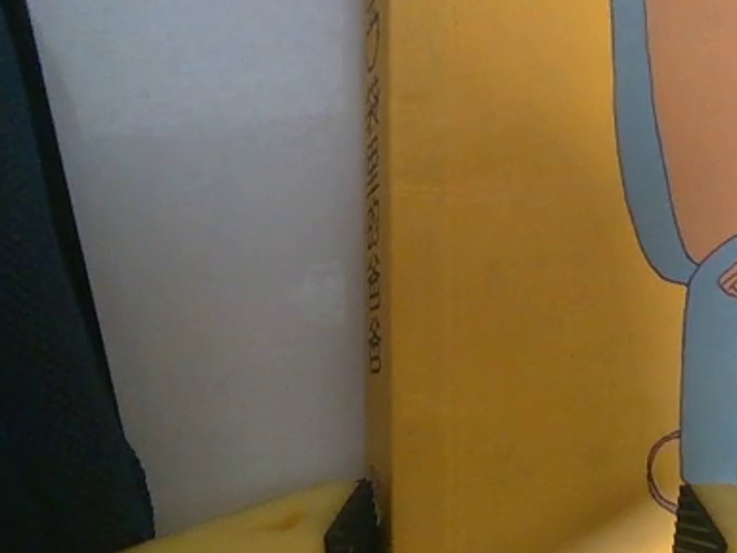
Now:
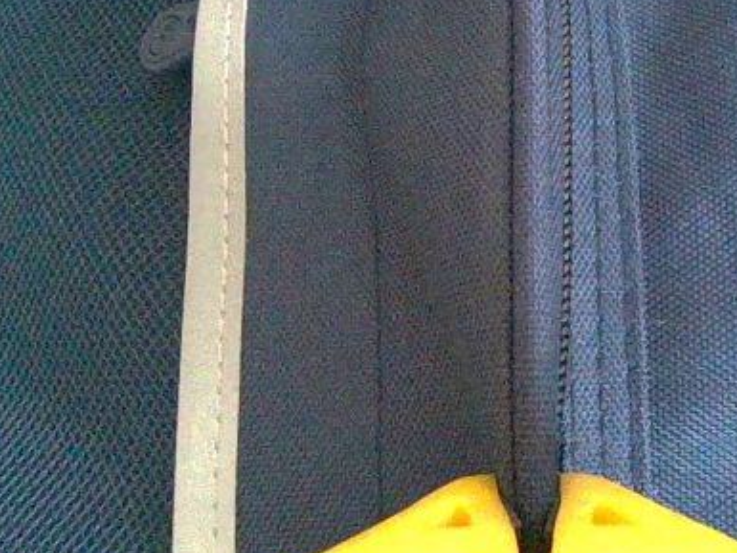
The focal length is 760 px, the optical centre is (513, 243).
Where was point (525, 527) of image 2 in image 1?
on the gripper
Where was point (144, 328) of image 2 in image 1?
out of view
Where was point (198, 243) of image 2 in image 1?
out of view
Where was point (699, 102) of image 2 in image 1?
out of view
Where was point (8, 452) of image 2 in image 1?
out of view
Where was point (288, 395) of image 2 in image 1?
out of view
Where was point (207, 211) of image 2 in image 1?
out of view
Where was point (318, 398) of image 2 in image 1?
out of view
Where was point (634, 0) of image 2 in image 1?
out of view
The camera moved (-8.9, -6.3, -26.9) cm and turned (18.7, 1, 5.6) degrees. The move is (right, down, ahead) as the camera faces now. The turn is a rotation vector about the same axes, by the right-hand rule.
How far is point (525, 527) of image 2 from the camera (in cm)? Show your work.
Same point in image 1: it moves with the camera, so can't triangulate
Depth ≈ 8.0 cm
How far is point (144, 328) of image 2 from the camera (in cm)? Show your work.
Same point in image 1: out of view, so can't triangulate
Depth ≈ 12.2 cm
